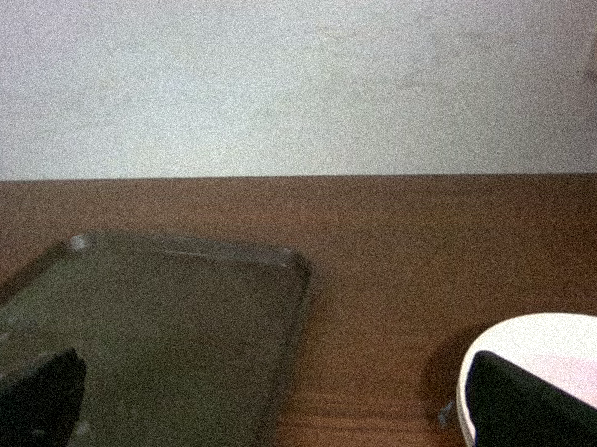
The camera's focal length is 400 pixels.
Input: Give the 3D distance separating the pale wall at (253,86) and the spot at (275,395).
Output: 427 mm.
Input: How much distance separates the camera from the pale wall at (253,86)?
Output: 566 mm.
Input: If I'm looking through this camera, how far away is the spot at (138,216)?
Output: 526 mm.
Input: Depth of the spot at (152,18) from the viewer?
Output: 524 mm.
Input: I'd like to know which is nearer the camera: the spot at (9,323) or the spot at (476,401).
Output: The spot at (476,401).
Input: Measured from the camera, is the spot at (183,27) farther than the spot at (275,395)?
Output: Yes.
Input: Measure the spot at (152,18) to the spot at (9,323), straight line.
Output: 413 mm.
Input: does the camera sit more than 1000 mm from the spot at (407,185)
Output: No.
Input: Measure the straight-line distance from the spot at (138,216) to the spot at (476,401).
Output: 504 mm.
